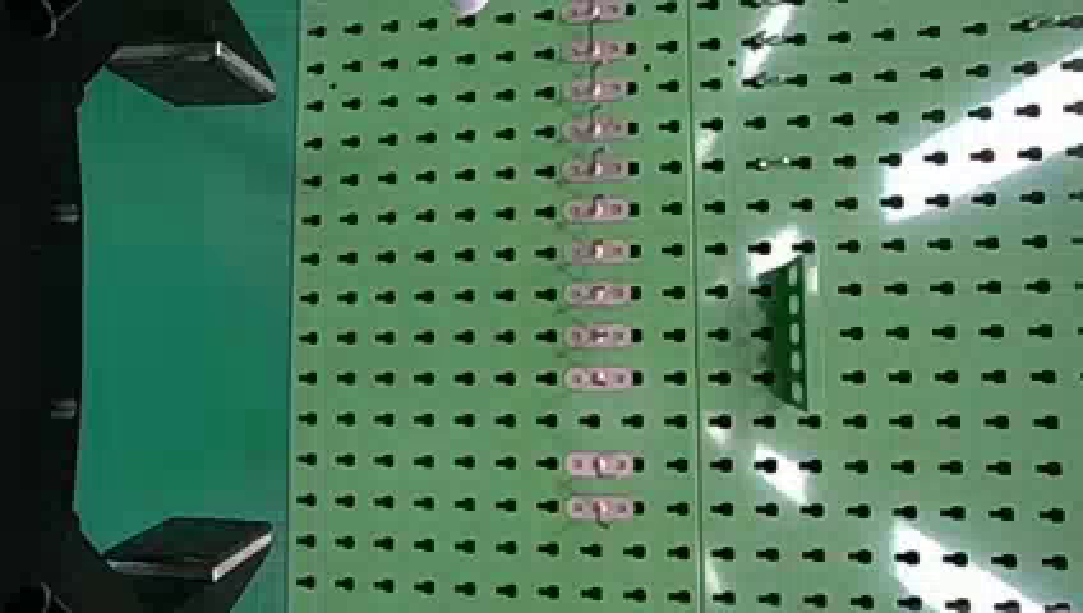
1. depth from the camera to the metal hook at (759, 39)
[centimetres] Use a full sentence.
The scene depth at the metal hook at (759, 39) is 65.7 cm.
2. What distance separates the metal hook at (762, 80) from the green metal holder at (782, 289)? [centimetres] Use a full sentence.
The distance from the metal hook at (762, 80) to the green metal holder at (782, 289) is 25.5 cm.
